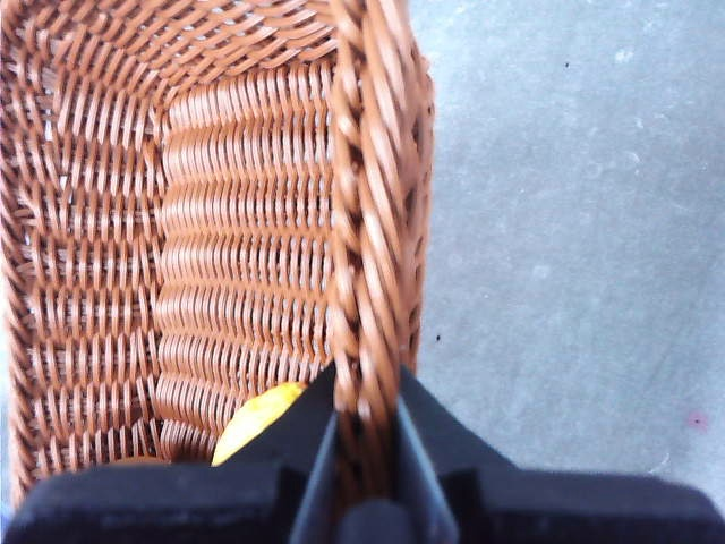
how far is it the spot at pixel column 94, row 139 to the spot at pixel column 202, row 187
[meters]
My estimate is 0.053 meters.
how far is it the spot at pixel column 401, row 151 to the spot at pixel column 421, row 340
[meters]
My estimate is 0.276 meters.
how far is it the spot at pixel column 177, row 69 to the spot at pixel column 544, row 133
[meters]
My estimate is 0.273 meters.
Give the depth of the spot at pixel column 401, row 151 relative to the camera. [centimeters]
Close to 10.2 centimeters.
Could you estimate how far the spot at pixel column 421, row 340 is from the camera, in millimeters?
Close to 366 millimeters.
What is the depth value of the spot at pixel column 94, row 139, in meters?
The depth is 0.227 meters.
